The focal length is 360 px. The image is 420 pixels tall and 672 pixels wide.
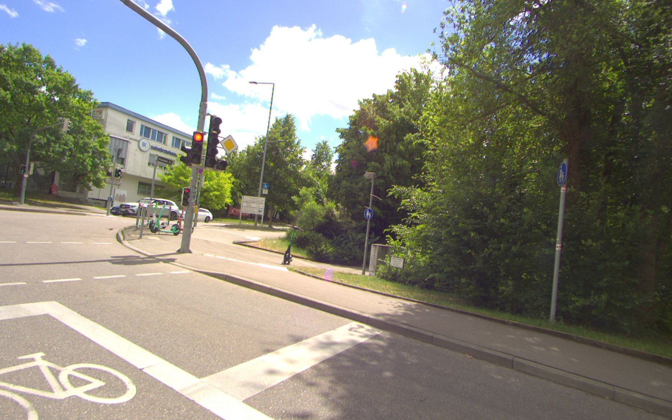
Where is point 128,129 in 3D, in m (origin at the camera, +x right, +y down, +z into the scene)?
(-24.29, -9.04, 42.01)

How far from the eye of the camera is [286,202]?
26.2 m

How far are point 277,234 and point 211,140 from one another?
493 inches

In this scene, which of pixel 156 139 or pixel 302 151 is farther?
pixel 156 139

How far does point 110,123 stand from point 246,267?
125 feet

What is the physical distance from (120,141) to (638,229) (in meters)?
43.7

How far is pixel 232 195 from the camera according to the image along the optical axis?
53020mm

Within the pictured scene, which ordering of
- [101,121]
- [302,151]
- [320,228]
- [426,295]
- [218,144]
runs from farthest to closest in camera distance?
[101,121] → [302,151] → [320,228] → [218,144] → [426,295]

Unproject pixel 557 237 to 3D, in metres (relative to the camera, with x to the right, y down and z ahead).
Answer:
(4.59, 0.55, 7.41)

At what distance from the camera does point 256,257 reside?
39.4 feet

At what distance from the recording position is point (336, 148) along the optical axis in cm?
2986

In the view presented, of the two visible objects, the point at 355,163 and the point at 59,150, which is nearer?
the point at 355,163

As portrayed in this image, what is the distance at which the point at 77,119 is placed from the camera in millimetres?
29658

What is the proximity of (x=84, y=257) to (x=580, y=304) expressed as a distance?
9922 millimetres

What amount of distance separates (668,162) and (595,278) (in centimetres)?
262

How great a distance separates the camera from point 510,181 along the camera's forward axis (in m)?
8.64

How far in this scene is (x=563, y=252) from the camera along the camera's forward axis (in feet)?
22.0

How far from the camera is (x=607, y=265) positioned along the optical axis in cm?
677

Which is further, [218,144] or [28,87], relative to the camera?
[28,87]

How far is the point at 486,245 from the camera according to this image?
7784 mm

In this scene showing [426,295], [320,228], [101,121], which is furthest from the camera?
[101,121]

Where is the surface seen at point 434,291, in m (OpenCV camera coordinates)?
(2.88, 2.29, 10.46)

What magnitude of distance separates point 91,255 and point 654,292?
12408 millimetres
